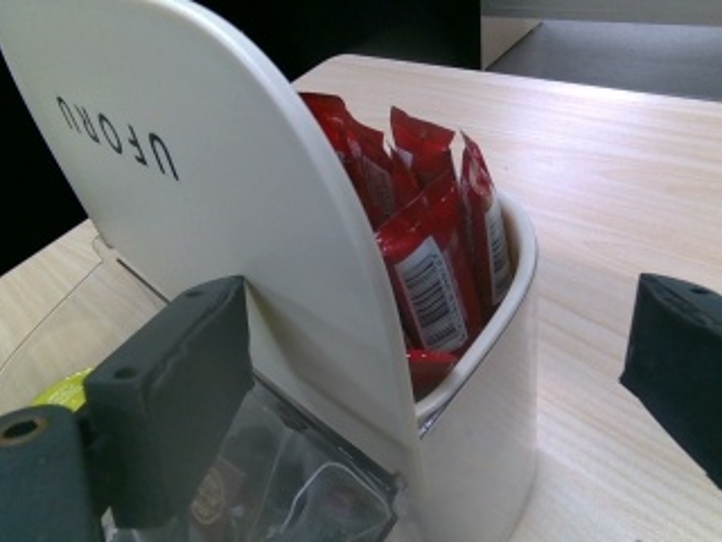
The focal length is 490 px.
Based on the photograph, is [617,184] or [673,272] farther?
[617,184]

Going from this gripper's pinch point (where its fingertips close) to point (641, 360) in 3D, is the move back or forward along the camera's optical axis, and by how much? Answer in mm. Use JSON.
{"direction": "back", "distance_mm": 25}

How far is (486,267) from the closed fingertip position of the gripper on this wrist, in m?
0.02

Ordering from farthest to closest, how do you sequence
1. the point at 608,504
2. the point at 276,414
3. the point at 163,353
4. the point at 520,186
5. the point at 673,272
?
1. the point at 520,186
2. the point at 673,272
3. the point at 608,504
4. the point at 276,414
5. the point at 163,353

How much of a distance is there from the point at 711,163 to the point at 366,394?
1.071ft

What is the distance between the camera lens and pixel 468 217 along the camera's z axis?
115 millimetres

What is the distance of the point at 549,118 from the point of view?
0.39m

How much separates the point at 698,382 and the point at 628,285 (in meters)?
0.21

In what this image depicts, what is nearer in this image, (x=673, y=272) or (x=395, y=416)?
(x=395, y=416)

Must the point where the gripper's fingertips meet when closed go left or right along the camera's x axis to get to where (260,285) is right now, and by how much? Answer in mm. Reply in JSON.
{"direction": "left", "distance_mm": 35}

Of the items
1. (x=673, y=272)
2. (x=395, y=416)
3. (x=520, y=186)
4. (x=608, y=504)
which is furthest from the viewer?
(x=520, y=186)

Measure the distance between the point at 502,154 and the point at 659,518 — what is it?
27.0 cm

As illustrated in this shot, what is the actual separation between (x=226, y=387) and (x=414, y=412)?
33 mm

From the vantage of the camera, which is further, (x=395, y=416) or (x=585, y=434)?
(x=585, y=434)

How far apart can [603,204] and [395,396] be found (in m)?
0.28

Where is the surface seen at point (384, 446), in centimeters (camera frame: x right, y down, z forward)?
(0.5, 3.6, 10.0)

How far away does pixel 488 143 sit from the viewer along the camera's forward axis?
392 millimetres

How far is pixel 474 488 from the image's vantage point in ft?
0.44

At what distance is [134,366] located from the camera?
0.07 m

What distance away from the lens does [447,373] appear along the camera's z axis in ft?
0.33

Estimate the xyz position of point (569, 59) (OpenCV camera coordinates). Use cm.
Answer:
(72.4, -73.3, 164.6)

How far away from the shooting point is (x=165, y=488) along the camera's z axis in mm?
67

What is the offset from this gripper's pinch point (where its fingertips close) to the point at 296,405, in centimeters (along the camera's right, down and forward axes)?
(-3.3, 2.8, 1.4)

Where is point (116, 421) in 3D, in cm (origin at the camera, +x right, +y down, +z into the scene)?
(-3.0, 1.9, 6.3)

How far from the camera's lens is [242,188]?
0.08 meters

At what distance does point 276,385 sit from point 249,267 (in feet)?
0.14

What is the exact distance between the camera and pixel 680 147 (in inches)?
12.77
